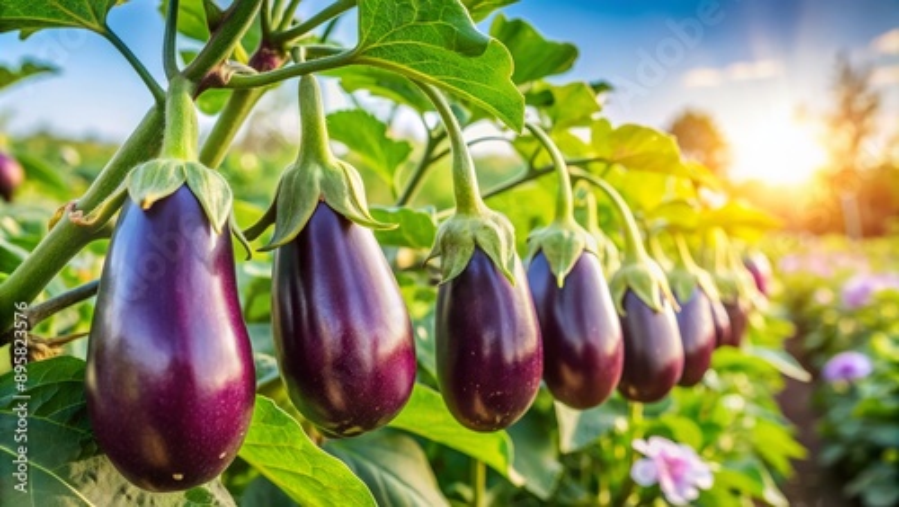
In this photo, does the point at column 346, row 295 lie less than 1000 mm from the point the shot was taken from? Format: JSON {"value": true}
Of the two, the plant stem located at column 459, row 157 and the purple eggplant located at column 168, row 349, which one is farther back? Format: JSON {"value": "plant stem"}
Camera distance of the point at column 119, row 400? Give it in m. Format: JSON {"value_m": 0.562}
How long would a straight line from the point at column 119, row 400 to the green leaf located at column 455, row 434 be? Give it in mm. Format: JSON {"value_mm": 402}
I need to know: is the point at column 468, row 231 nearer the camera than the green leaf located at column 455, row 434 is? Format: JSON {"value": true}
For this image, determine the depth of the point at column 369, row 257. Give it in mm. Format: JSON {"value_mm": 643}
